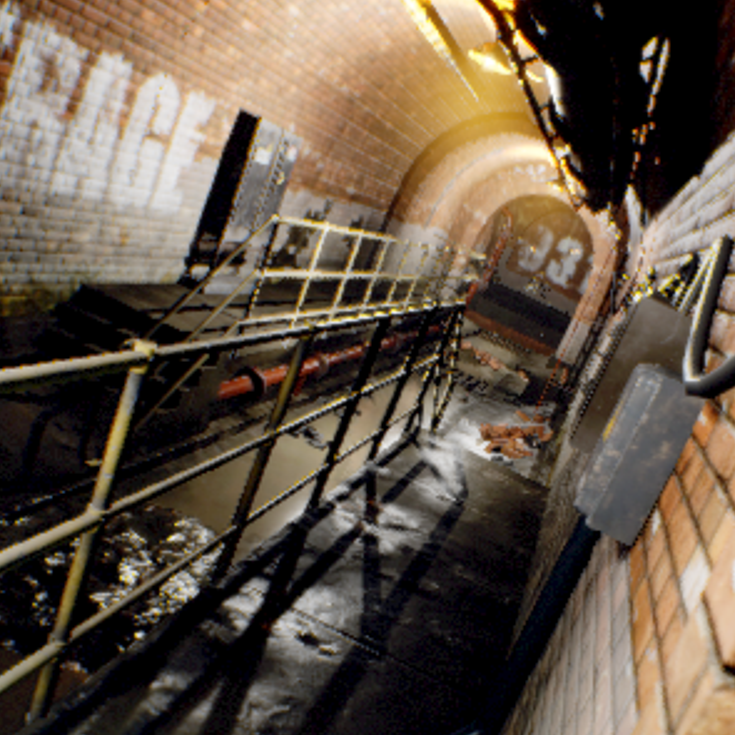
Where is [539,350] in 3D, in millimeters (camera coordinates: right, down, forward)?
(7424, -546, 33764)

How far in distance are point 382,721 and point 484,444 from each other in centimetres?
834

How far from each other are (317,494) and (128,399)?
2.70 m

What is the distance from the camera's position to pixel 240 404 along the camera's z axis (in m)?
8.76

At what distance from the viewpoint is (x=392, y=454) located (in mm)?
6399

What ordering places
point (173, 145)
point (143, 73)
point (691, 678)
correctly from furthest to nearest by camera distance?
point (173, 145)
point (143, 73)
point (691, 678)

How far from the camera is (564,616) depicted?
100 inches

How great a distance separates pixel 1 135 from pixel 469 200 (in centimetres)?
1615

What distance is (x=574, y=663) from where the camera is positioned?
196 cm

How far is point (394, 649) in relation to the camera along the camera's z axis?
11.8 ft

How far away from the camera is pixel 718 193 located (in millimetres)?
2821

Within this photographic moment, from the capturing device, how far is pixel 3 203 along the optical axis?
21.2 ft

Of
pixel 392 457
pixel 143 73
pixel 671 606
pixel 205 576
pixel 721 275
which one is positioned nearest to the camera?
pixel 671 606

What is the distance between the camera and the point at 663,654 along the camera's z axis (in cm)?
119

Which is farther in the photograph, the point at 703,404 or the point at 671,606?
the point at 703,404

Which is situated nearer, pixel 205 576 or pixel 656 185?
pixel 205 576

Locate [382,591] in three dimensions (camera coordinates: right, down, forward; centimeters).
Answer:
(9, 120, 409)

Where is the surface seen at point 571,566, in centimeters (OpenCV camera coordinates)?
(68, 66, 249)

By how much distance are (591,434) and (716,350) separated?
484 mm

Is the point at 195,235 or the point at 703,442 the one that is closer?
the point at 703,442

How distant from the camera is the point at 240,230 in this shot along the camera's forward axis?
31.1 feet

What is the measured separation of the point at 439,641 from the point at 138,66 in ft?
18.0

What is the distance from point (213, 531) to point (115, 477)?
3.97 m
